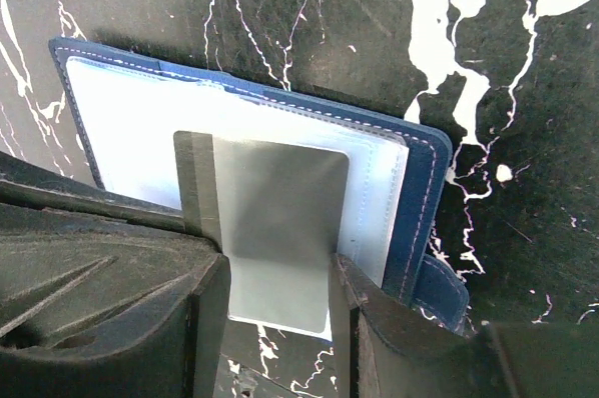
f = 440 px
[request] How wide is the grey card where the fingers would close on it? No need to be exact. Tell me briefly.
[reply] I'd estimate 5 centimetres.
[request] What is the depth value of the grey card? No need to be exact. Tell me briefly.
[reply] Roughly 14 centimetres from the viewpoint.
